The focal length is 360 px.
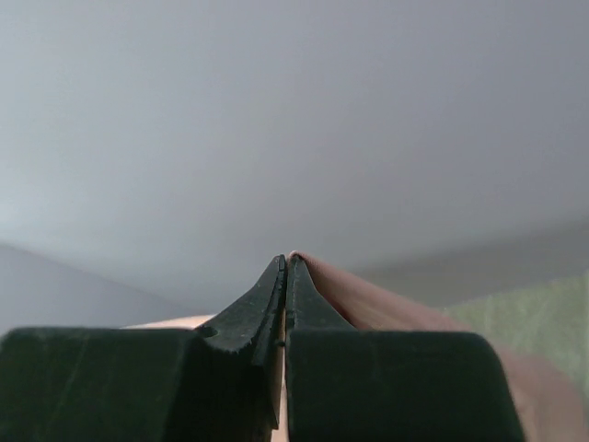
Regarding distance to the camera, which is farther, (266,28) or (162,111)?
(162,111)

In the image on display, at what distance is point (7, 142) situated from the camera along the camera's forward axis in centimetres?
48.2

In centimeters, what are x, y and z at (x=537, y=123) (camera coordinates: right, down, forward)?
(21.3, -8.6, 32.5)

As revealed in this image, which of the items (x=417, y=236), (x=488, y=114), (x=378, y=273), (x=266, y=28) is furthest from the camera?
(x=378, y=273)

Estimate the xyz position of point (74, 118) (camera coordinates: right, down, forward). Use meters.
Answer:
(-0.267, -0.118, 0.420)

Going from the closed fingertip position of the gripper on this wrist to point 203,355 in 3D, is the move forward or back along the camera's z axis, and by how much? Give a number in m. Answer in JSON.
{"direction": "back", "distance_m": 0.110}

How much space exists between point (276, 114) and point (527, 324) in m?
0.484

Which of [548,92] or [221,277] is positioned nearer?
[548,92]

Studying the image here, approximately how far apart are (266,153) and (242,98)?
7.8cm

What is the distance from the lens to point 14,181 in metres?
0.572

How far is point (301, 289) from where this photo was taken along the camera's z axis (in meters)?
0.104

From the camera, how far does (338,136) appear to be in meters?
0.379

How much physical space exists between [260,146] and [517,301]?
471mm

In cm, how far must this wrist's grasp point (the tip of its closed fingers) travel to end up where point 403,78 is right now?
23.3

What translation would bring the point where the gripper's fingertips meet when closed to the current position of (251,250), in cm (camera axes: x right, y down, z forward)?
(-8.2, 3.5, 48.2)

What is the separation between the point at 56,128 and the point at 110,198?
0.479ft

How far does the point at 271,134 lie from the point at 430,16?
0.190 meters

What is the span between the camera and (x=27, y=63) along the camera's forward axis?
36.3 cm

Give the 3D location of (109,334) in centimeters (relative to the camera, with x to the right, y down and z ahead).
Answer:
(-1.8, 1.1, 3.4)

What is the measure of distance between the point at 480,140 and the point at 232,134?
257mm

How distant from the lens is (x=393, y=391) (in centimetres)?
3.0

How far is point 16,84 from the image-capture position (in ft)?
1.271

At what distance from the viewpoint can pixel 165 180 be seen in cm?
49.5

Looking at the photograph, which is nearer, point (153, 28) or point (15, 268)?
point (153, 28)

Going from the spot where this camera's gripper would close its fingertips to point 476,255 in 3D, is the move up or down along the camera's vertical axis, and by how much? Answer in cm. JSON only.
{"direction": "down", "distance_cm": 3.4}

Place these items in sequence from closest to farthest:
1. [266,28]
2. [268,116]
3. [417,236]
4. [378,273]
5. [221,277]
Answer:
[266,28] → [268,116] → [417,236] → [378,273] → [221,277]

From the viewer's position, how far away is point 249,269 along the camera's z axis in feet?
2.287
